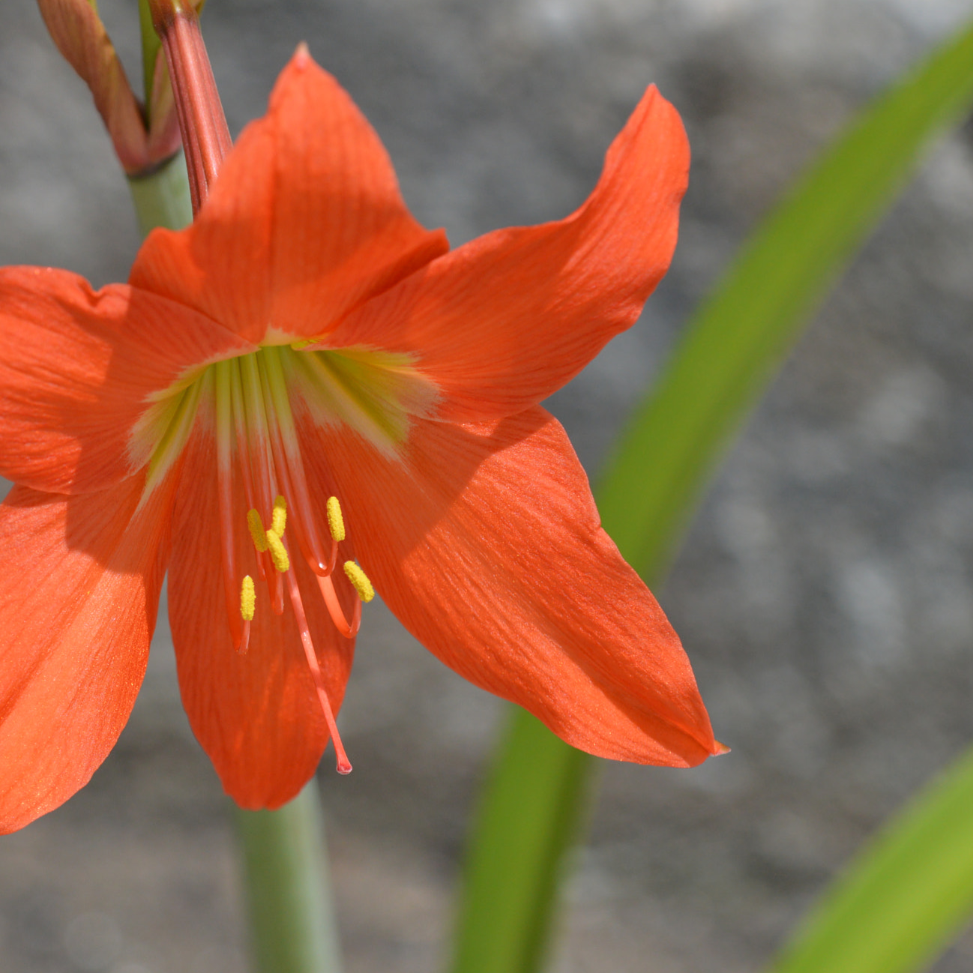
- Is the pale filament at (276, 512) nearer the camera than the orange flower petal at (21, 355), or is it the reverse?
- The orange flower petal
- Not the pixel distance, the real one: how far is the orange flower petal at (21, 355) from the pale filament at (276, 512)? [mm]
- 45 mm
